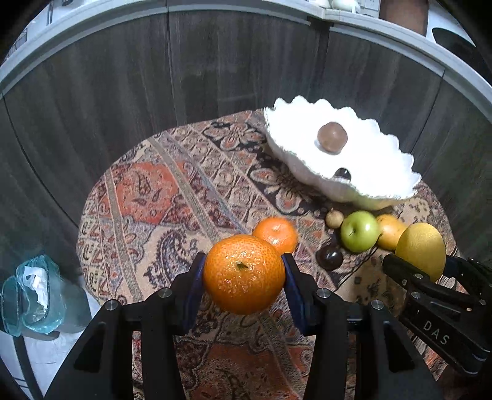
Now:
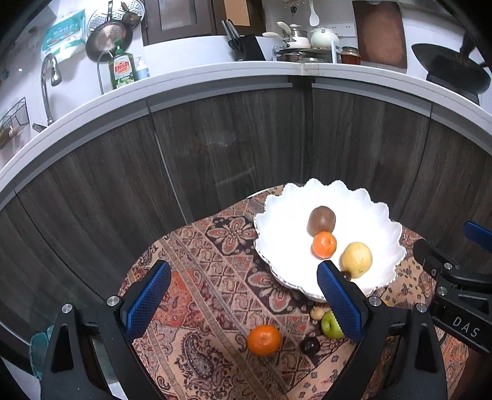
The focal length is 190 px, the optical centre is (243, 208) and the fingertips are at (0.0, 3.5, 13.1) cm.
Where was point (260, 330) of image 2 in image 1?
[272, 222]
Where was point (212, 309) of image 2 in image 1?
[204, 202]
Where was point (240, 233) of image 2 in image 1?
[242, 134]
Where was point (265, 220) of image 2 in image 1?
[274, 117]
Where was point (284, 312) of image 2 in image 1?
[295, 214]
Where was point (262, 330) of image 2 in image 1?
[275, 221]
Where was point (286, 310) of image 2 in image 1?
[297, 212]
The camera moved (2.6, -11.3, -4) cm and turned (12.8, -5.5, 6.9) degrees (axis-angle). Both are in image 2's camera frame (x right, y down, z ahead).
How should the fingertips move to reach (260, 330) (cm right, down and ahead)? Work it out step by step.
Same point in image 1: (272, 222)
Lens distortion: too large to triangulate
Depth ≈ 21.3 cm
Right of the camera ≈ 2.3 cm
Down from the camera ≈ 16.1 cm
Offset = (right, down, depth) - fingertips = (2.3, 16.1, 21.3) - (0.0, 3.5, 13.1) = (2.3, 12.6, 8.2) cm
Between the fingers? no
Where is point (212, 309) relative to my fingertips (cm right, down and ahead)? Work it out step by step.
Same point in image 1: (204, 202)
Lens distortion: too large to triangulate
Depth ≈ 27.2 cm
Right of the camera ≈ -4.9 cm
Down from the camera ≈ 16.2 cm
Offset = (right, down, depth) - fingertips = (-4.9, 16.2, 27.2) - (0.0, 3.5, 13.1) = (-4.9, 12.7, 14.1) cm
Between the fingers? no
